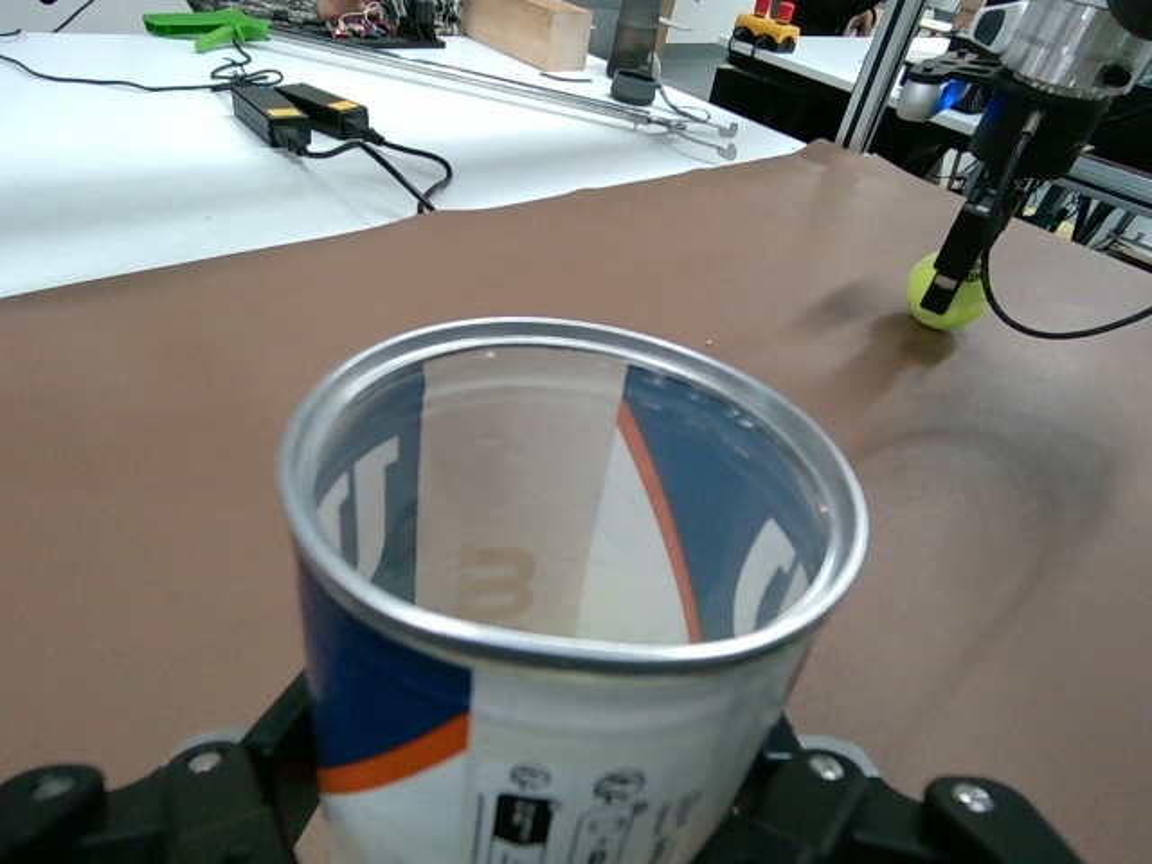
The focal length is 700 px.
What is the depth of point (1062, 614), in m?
0.37
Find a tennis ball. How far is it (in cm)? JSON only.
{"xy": [965, 306], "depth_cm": 57.8}
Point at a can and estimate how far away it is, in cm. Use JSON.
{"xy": [582, 544], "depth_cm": 15.9}
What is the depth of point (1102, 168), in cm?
125.9
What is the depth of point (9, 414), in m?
0.36
